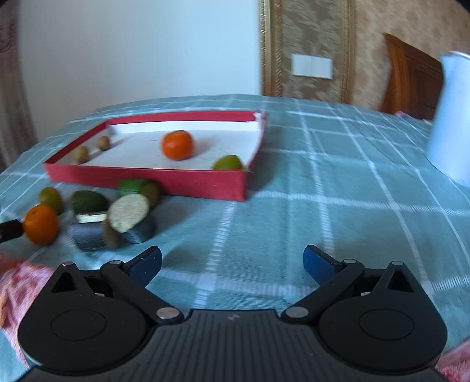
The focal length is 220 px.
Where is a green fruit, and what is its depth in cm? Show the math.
Pixel: (229, 162)
Edges: (216, 162), (241, 162)
Size in pixels = 241 - 216 = 25 px
Physical size ≈ 2.5 cm
Depth = focal length · physical size / size in pixels = 220 · 2.5 / 25 = 22.0 cm
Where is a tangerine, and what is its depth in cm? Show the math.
Pixel: (176, 143)
Edges: (177, 130), (177, 160)
Size in pixels = 160 - 130 = 30 px
Physical size ≈ 4.0 cm
Depth = focal length · physical size / size in pixels = 220 · 4.0 / 30 = 29.3 cm
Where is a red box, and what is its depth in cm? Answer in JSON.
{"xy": [219, 133], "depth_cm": 35.0}
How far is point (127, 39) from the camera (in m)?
0.68
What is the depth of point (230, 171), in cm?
19.2
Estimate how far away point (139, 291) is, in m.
0.07
